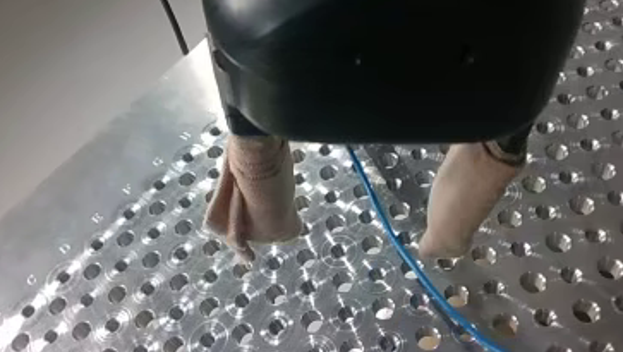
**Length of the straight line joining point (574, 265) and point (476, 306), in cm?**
4.0 cm.

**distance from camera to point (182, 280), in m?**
0.227 m.

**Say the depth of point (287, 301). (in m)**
0.209 m.

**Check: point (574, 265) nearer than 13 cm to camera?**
Nope.

